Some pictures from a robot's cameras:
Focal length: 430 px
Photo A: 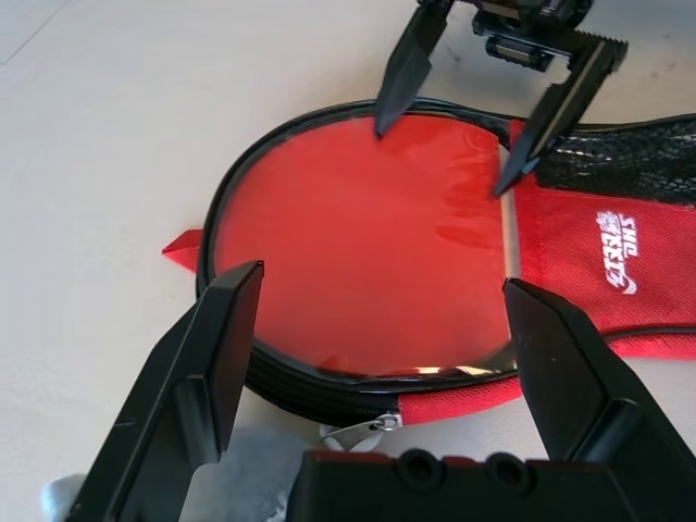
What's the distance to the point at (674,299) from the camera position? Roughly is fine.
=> 18 centimeters or so.
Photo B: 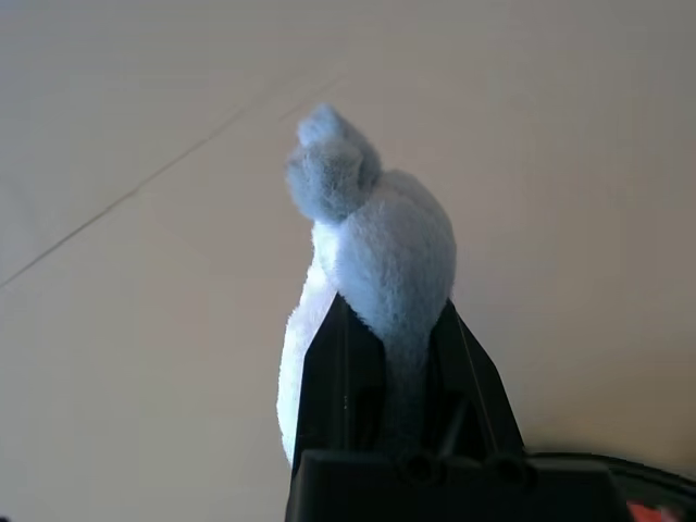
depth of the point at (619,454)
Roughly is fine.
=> Somewhere near 16 centimeters.
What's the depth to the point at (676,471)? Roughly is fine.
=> The camera is 15 centimeters from the point at (676,471).
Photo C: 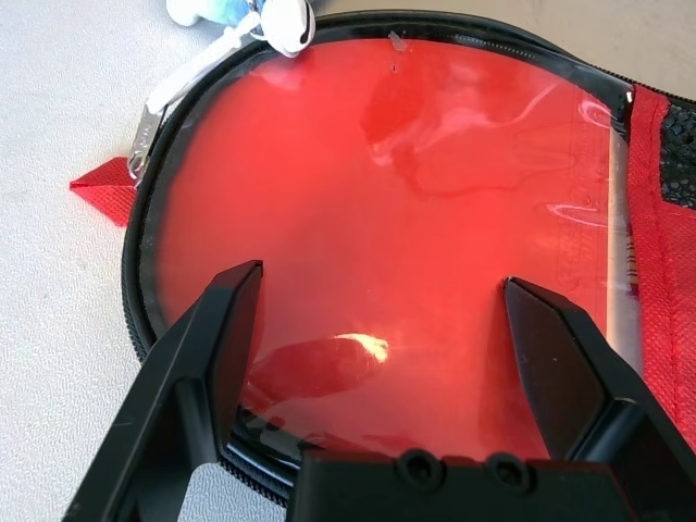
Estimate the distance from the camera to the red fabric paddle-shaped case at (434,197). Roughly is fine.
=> I'd say 14 centimeters.
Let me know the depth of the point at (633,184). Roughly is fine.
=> Around 16 centimeters.
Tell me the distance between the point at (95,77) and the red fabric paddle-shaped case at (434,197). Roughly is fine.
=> It comes to 14 centimeters.
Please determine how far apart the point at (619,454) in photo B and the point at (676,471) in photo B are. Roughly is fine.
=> Close to 2 centimeters.
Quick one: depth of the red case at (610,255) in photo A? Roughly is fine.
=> 19 centimeters, roughly.
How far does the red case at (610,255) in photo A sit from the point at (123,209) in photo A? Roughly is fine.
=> Looks like 27 centimeters.
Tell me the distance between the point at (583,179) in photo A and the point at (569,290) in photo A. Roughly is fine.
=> Estimated: 6 centimeters.
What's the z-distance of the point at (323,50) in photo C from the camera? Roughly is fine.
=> 16 centimeters.
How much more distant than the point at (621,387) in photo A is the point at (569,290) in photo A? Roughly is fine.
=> It's 11 centimeters farther away.
